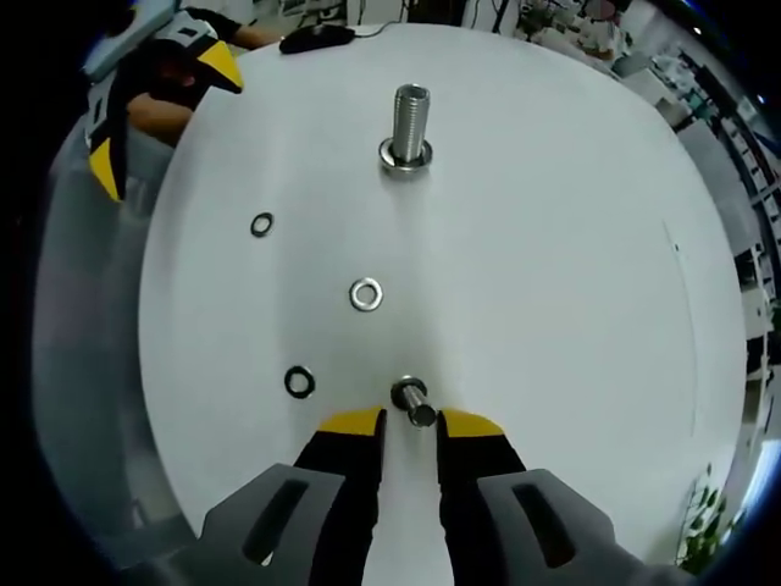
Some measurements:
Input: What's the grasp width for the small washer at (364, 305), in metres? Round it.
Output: 0.02 metres
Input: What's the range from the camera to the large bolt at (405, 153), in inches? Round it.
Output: 6 inches
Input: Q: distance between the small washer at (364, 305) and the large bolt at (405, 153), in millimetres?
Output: 99 millimetres
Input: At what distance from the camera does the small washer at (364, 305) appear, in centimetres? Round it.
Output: 15 centimetres
